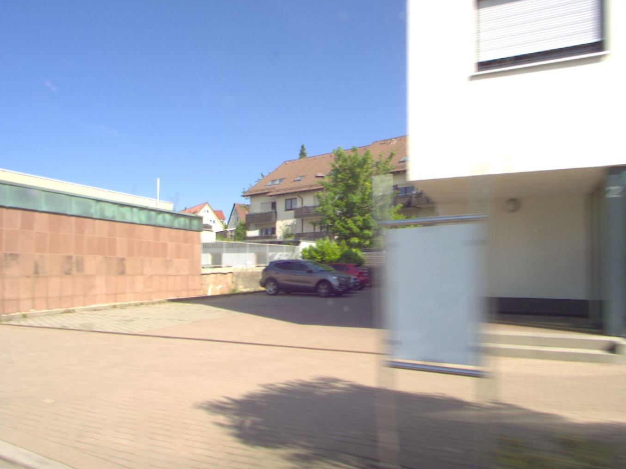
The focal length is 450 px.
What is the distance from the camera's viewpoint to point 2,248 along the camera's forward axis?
1207 centimetres

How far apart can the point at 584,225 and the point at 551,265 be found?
1.00 metres

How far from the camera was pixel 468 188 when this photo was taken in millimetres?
8695

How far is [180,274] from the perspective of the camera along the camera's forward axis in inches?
721

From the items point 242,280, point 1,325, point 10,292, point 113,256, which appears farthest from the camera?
point 242,280

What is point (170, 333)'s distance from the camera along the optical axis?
9182 mm

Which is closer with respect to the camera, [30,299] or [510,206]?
[510,206]

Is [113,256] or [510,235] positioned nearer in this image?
[510,235]

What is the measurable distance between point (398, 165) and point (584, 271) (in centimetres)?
3313

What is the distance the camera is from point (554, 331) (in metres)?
7.17

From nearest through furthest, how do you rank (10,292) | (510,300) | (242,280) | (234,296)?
(510,300)
(10,292)
(234,296)
(242,280)

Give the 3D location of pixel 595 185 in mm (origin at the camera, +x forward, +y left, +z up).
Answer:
(8183, -5067, 840)

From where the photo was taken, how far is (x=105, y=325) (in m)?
10.3

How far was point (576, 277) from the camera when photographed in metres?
9.31

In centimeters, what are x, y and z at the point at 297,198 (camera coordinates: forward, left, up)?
(4871, 169, 370)

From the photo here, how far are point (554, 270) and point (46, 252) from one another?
13298 mm

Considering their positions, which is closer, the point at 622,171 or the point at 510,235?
the point at 622,171

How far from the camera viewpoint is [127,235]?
15.9 m

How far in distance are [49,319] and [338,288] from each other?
36.2 ft

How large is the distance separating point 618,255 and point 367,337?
14.1ft

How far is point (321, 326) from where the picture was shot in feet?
34.1

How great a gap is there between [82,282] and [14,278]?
213 centimetres

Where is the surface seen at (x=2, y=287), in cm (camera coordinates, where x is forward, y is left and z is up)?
(1201, 822, -135)
